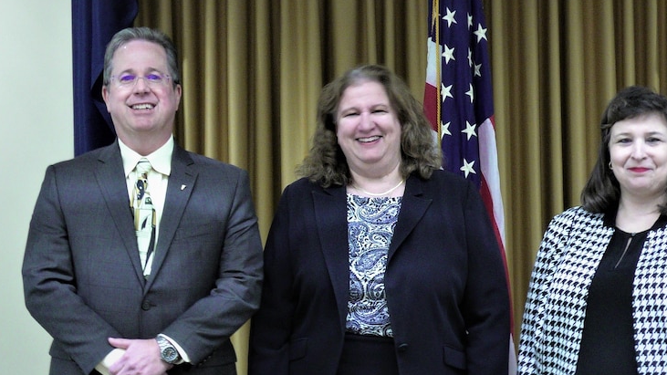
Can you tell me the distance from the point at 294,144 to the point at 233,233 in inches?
41.4

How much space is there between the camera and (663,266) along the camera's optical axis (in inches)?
74.7

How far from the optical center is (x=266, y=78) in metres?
3.16

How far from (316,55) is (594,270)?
60.4 inches

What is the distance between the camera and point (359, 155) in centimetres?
213

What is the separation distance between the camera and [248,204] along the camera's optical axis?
7.18 ft

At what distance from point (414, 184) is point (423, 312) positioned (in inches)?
13.9

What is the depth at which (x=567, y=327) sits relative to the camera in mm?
1988

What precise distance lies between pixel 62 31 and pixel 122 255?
149 centimetres

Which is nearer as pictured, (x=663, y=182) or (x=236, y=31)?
(x=663, y=182)

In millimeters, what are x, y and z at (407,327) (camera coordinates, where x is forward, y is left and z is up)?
(1991, -185, -350)

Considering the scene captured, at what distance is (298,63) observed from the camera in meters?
3.15

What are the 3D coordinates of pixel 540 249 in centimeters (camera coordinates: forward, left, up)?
(223, -59, -18)

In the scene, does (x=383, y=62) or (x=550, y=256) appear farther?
(x=383, y=62)

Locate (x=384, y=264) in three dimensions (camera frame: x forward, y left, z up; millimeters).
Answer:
(2041, -131, -196)

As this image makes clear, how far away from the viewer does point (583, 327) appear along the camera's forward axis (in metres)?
1.96

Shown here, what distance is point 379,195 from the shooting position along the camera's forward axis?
7.09 feet

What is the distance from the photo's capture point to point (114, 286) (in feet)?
6.72

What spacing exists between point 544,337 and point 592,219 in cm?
35

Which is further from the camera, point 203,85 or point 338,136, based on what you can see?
point 203,85

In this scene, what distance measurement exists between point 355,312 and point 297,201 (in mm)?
356
